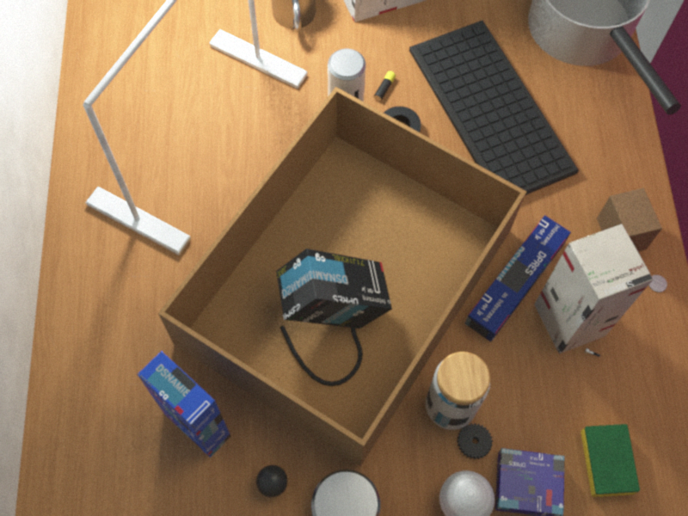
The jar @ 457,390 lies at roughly one hundred six centimetres from the camera.
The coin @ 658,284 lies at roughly one hundred twenty-six centimetres from the camera.
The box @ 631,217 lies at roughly one hundred twenty-two centimetres from the camera.
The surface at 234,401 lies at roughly one hundred eighteen centimetres from the camera.
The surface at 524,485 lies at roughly one hundred twelve centimetres from the camera.
